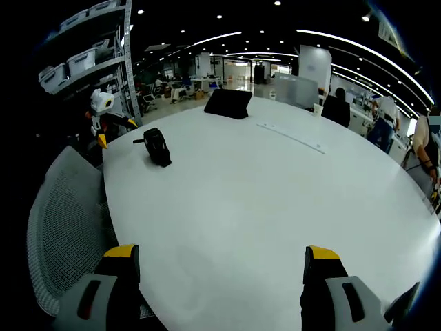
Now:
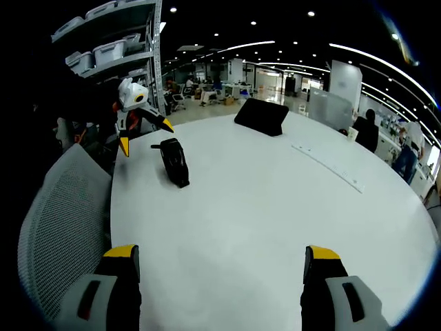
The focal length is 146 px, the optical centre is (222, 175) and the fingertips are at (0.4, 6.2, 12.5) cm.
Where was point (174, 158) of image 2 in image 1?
[157, 143]
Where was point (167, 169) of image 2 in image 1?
[150, 155]
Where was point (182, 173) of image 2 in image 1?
[164, 155]
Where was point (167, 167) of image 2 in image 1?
[151, 153]
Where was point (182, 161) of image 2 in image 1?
[164, 145]
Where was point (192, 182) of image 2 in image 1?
[173, 161]
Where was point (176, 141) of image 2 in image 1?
[157, 130]
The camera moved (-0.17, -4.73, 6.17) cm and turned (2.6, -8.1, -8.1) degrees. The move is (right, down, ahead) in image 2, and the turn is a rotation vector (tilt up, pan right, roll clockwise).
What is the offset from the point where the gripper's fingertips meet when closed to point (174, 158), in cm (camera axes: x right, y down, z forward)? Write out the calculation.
Same point in image 1: (157, 143)
Lens distortion: too large to triangulate
Estimated depth ≈ 30.2 cm
Right of the camera ≈ -10.3 cm
Down from the camera ≈ -3.6 cm
From the fingertips = (right, down, depth) - fingertips = (-10.3, -3.6, 30.2) - (0.4, 6.2, 12.5) = (-10.7, -9.8, 17.7) cm
Would the fingertips close on that exact spot? no
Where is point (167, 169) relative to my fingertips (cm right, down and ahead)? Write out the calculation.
Same point in image 1: (150, 155)
Lens distortion: too large to triangulate
Estimated depth ≈ 32.3 cm
Right of the camera ≈ -12.8 cm
Down from the camera ≈ -1.2 cm
From the fingertips = (right, down, depth) - fingertips = (-12.8, -1.2, 32.3) - (0.4, 6.2, 12.5) = (-13.2, -7.4, 19.8) cm
Would the fingertips close on that exact spot? no
